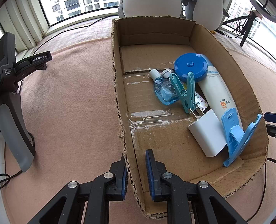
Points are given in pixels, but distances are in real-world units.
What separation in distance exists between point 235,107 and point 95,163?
0.205 metres

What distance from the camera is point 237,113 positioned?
0.123 metres

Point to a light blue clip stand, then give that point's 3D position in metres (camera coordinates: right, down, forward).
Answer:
(237,136), at (0.116, 0.026, 0.100)

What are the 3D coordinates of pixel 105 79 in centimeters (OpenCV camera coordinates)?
(-5.1, -5.2, 17.9)

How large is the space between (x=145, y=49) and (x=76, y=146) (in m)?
0.201

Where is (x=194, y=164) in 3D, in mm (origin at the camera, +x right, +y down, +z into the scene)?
(69, 62, 122)

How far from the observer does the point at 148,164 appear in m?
0.094

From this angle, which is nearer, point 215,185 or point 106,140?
point 215,185

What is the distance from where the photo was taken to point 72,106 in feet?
0.523

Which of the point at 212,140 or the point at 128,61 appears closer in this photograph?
the point at 212,140

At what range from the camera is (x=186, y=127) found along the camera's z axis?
0.141 meters

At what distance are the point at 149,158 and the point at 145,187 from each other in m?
0.044

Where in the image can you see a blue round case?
(191, 67)

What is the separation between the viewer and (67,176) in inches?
4.65

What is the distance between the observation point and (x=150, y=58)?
19.2 cm

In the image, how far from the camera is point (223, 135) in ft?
0.369

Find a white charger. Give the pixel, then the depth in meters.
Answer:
(206,134), 0.113 meters

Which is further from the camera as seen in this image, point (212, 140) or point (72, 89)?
point (72, 89)

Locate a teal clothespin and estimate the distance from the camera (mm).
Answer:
(183,92), 141 mm

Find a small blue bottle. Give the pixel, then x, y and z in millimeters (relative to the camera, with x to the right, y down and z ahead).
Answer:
(166,92), at (36, -26, 149)

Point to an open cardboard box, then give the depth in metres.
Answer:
(176, 152), 0.129 metres

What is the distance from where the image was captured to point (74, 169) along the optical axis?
0.405ft

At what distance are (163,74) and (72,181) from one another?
0.166m
